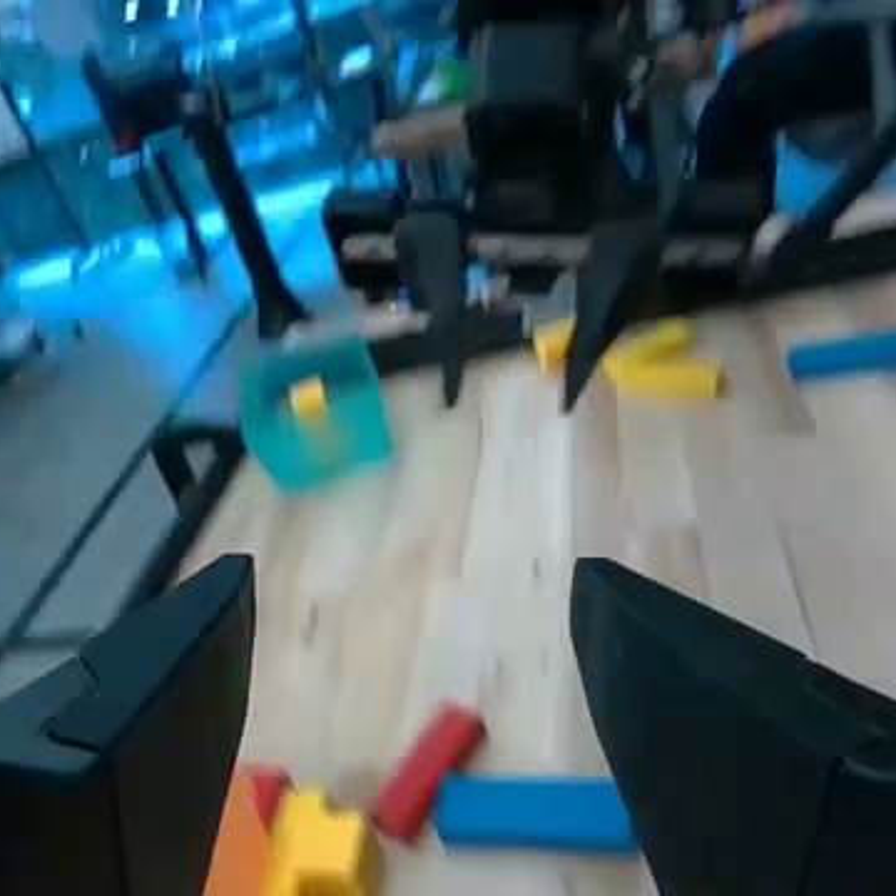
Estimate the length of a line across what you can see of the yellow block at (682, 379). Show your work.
Real size ≈ 8.3 cm
Edge pixels: (616, 379), (723, 379)
Apparent size = 723 - 616 = 107 px
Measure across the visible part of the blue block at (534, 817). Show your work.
Real size ≈ 3.0 cm
Edge pixels: (534, 846), (536, 779)
Apparent size = √((536 - 534)² + (846 - 779)²) = 67 px
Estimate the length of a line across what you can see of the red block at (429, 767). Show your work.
Real size ≈ 7.6 cm
Edge pixels: (385, 832), (469, 711)
Apparent size = √((469 - 385)² + (832 - 711)²) = 147 px
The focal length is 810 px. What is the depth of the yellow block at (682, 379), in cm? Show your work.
Distance = focal length · real size / apparent size = 810 · 8.3 / 107 = 62.8 cm
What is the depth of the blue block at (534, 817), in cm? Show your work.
Distance = focal length · real size / apparent size = 810 · 3.0 / 67 = 36.3 cm
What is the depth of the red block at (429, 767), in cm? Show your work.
Distance = focal length · real size / apparent size = 810 · 7.6 / 147 = 41.9 cm
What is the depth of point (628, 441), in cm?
61.5
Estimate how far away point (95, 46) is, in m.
4.238
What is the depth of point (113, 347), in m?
4.431
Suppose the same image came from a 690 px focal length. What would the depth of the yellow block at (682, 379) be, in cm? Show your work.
Distance = focal length · real size / apparent size = 690 · 8.3 / 107 = 53.5 cm
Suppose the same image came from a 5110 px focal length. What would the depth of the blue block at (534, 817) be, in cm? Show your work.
Distance = focal length · real size / apparent size = 5110 · 3.0 / 67 = 228.8 cm
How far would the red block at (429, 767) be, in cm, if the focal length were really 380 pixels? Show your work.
Distance = focal length · real size / apparent size = 380 · 7.6 / 147 = 19.6 cm
